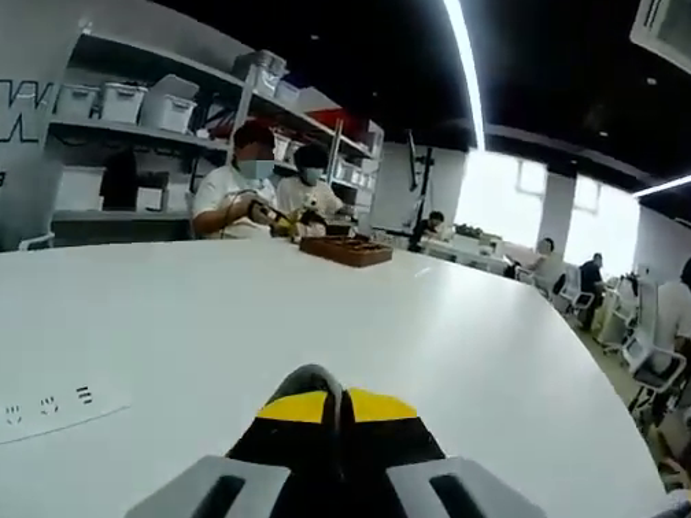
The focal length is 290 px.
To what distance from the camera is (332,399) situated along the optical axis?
0.324ft

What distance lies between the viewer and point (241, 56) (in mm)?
2156

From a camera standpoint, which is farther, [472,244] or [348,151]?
[348,151]

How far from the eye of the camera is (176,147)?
6.837ft

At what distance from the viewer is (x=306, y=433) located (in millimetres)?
74

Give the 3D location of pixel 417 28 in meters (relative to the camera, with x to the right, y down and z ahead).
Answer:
(0.741, -2.296, 2.154)

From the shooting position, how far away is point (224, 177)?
49.14 inches

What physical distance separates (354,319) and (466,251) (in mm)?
2951

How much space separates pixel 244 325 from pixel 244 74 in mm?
2579

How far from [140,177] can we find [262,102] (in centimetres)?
130.3

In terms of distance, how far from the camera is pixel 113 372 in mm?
205

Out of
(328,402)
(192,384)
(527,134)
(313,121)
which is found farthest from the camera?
(527,134)

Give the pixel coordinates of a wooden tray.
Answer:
(346, 251)

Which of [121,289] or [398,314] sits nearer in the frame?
[121,289]

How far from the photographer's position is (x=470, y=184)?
5.120 metres

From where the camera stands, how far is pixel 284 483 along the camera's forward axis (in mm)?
50

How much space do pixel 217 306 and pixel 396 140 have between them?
529.5 centimetres

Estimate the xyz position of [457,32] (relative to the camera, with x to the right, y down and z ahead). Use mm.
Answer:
(924, -1832, 1690)

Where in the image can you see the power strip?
[7,414]
